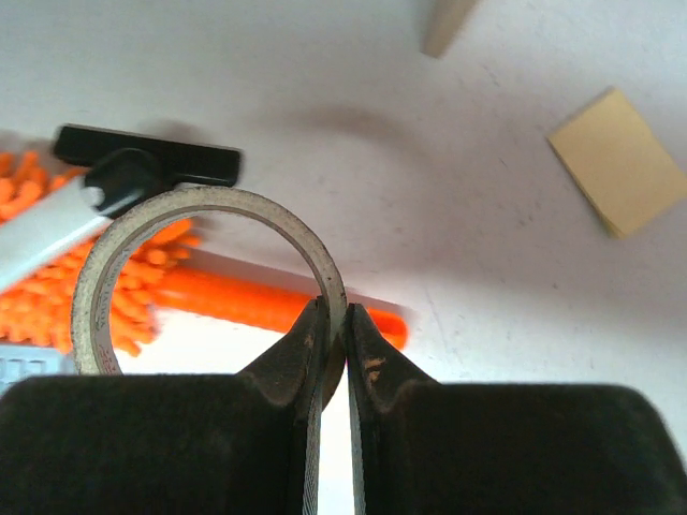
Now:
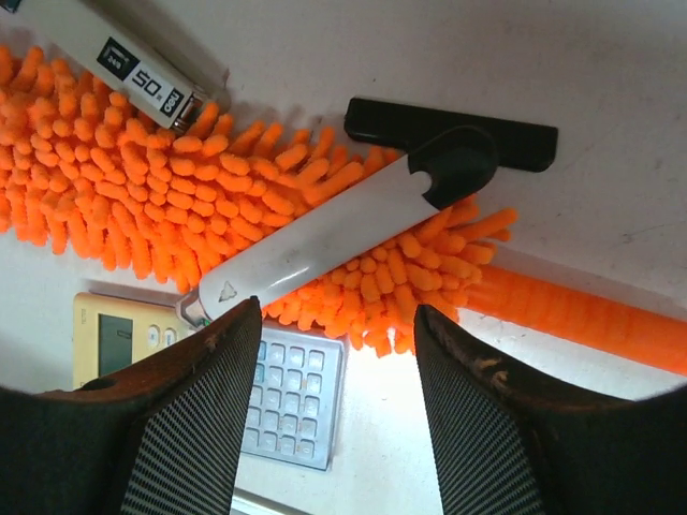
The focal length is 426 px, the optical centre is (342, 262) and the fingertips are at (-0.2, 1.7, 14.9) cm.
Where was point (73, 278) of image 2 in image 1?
out of view
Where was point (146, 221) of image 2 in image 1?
out of view
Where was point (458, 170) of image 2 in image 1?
[123, 184]
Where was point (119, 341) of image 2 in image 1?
out of view
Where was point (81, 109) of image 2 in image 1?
out of view
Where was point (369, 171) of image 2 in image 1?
[52, 188]
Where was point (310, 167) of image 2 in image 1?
out of view
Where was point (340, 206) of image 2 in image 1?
[25, 219]
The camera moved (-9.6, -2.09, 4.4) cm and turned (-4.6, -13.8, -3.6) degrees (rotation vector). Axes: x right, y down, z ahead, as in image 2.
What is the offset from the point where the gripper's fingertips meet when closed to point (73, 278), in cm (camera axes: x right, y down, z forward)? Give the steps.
Match in image 1: out of view, so can't triangulate
Estimated depth ≈ 26.0 cm
Right of the camera ≈ -16.6 cm
Down from the camera ≈ 1.0 cm
From the fingertips = (right, down, depth) - fingertips = (-16.6, 1.0, 26.0) - (-0.2, 1.7, 14.9) = (-16.4, -0.7, 11.1) cm
Between the fingers? no
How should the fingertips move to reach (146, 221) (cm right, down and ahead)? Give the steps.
Match in image 1: out of view, so can't triangulate
Estimated depth ≈ 20.7 cm
Right of the camera = (x - centre x) * depth / focal length = (146 - 342) * 20.7 / 426 = -9.5 cm
Down from the camera = (y - centre y) * depth / focal length = (221 - 262) * 20.7 / 426 = -2.0 cm
From the fingertips = (right, down, depth) - fingertips = (-9.5, -2.0, 20.7) - (-0.2, 1.7, 14.9) = (-9.3, -3.7, 5.8) cm
Between the fingers? no
